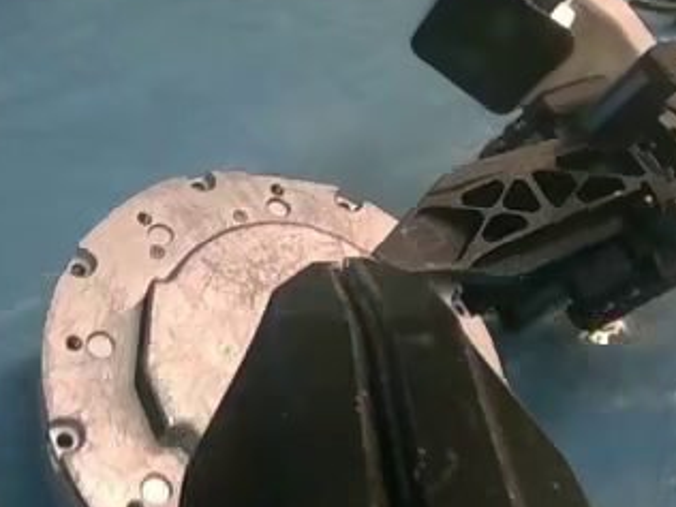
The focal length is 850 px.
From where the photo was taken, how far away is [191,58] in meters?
0.31

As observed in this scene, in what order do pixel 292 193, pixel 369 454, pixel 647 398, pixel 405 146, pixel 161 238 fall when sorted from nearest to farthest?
pixel 369 454 < pixel 161 238 < pixel 292 193 < pixel 647 398 < pixel 405 146

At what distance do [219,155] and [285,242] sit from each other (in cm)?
10.0

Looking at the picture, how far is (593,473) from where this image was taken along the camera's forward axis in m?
0.23

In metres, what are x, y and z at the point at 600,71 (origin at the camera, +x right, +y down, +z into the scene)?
(0.074, -0.052, 0.244)

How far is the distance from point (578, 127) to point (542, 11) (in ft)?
0.11

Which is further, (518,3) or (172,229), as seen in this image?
(518,3)

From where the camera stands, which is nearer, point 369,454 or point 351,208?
point 369,454

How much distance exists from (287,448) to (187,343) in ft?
0.30

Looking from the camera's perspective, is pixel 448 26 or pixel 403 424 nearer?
pixel 403 424

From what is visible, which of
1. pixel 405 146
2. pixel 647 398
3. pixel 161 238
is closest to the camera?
pixel 161 238

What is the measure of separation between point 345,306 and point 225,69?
24.7cm

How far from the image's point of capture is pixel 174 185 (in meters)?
0.18

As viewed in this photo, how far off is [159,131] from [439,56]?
0.307ft

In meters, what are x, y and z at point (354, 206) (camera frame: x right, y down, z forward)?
(0.003, -0.011, 0.197)

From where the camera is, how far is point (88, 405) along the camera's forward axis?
0.14m

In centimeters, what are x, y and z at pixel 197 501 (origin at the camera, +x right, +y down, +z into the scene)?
(-1.1, 2.0, 6.6)

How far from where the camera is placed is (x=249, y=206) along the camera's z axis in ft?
0.61

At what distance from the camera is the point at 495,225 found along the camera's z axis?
199 mm

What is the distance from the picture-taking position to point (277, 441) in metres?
0.07

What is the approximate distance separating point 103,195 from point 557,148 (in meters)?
0.13

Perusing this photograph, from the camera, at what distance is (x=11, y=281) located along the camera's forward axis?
0.667 feet

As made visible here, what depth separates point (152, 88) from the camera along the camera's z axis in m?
0.29
